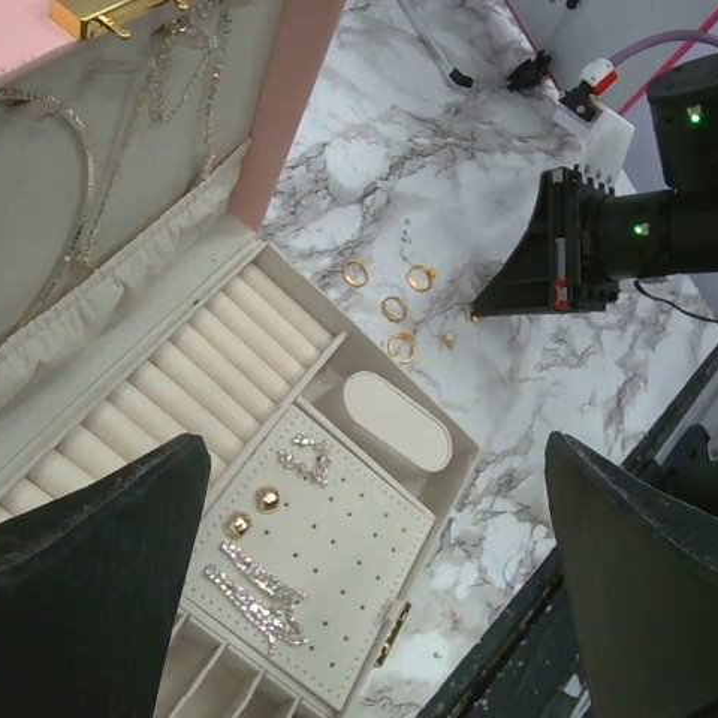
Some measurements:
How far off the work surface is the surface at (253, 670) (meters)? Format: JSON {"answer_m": 0.078}
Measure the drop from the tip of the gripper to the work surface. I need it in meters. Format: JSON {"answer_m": 0.230}
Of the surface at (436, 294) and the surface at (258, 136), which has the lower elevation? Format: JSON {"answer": "surface at (436, 294)"}
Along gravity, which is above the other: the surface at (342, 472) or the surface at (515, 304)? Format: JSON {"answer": "surface at (342, 472)"}
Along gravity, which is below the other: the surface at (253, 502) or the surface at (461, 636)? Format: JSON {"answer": "surface at (461, 636)"}
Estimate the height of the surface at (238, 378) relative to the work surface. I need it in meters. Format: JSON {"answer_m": 0.070}
